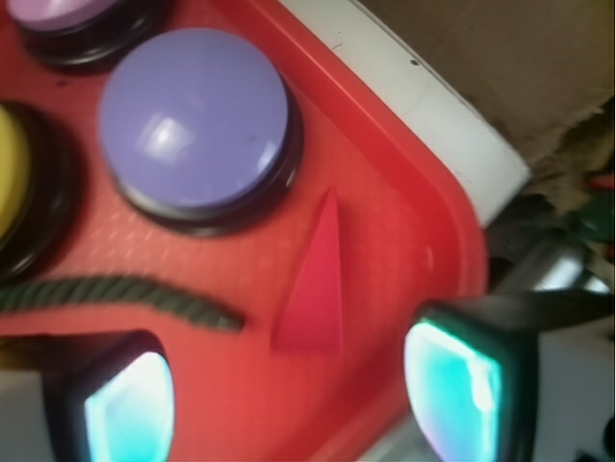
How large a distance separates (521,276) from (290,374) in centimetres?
11.5

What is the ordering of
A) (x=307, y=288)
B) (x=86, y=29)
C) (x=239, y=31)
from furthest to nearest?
(x=239, y=31)
(x=86, y=29)
(x=307, y=288)

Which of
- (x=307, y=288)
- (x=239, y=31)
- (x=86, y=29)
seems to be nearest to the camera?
(x=307, y=288)

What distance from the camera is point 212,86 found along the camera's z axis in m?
0.109

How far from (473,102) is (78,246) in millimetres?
206

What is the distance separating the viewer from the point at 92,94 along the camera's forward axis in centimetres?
14.6

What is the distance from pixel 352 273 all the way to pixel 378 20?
0.439 feet

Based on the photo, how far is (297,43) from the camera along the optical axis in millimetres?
134

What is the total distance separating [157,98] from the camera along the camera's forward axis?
108 mm

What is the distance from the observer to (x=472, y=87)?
0.515ft

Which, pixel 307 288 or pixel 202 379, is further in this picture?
pixel 202 379

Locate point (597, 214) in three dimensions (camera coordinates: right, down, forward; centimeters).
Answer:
(12.2, -0.9, 11.5)

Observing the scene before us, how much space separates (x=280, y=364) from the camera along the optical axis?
0.136 meters

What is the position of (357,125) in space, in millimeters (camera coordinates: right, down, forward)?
(29, -49, 140)

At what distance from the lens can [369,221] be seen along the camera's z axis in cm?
14.5

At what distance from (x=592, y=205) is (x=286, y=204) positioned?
127mm

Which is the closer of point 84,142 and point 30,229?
point 30,229

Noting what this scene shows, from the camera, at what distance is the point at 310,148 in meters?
0.148

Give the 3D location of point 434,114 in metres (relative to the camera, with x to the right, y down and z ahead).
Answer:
(0.072, -0.061, 0.157)

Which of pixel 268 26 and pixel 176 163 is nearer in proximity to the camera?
pixel 176 163

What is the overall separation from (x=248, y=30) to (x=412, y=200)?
11.2 centimetres

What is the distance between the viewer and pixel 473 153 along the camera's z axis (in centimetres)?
15.6
